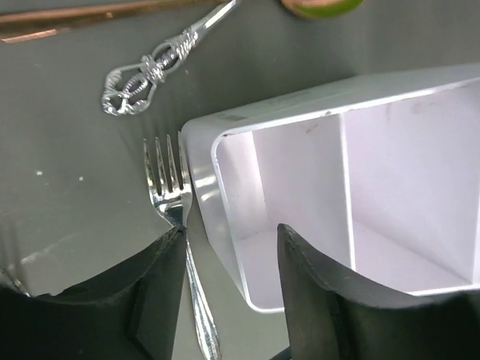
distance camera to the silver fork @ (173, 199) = 201 mm
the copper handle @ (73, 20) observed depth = 155 mm
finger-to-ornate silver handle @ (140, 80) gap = 99 mm
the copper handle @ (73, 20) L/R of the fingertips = left
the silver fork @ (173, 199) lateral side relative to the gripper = left
